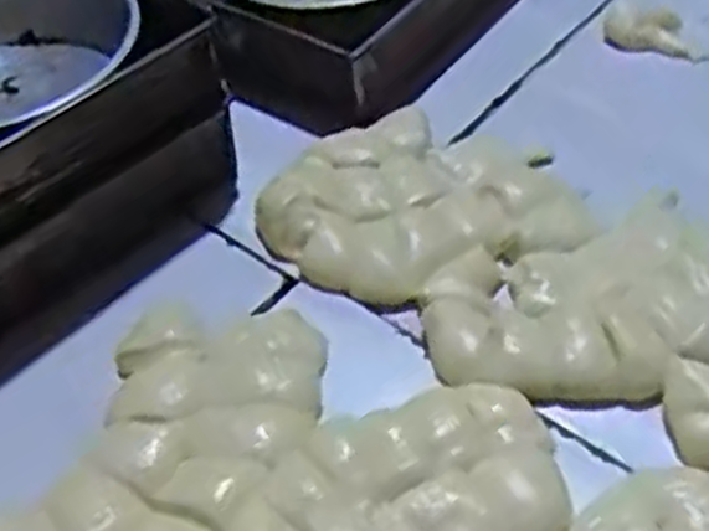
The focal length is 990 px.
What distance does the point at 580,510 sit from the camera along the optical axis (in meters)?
0.440

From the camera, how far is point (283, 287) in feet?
1.810

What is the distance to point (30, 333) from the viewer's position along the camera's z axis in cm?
52.3

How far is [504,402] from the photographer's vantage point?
46.6cm

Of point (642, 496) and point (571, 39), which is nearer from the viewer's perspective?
point (642, 496)

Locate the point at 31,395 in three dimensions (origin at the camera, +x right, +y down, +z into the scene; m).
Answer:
(-0.167, 0.067, 0.520)

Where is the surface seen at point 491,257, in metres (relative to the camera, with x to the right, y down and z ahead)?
(0.075, -0.005, 0.541)

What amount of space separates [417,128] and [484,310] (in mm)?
143

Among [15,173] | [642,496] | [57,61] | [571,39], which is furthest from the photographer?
[571,39]

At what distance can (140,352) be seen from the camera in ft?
1.655

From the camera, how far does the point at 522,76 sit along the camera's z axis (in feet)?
2.149

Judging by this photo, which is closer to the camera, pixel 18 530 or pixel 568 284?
pixel 18 530

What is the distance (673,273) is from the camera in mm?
524

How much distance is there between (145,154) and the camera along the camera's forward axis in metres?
0.533

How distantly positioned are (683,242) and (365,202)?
175mm

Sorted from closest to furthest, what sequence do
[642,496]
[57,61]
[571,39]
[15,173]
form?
[642,496], [15,173], [57,61], [571,39]

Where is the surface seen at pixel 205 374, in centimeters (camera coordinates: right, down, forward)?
(-7.3, 5.3, 49.5)

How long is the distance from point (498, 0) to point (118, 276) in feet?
1.095

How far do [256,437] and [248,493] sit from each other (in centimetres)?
3.1

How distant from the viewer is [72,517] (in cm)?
44.4

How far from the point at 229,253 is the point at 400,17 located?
0.181 meters

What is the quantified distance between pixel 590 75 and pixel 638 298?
0.204 m

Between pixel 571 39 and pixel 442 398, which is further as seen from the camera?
pixel 571 39
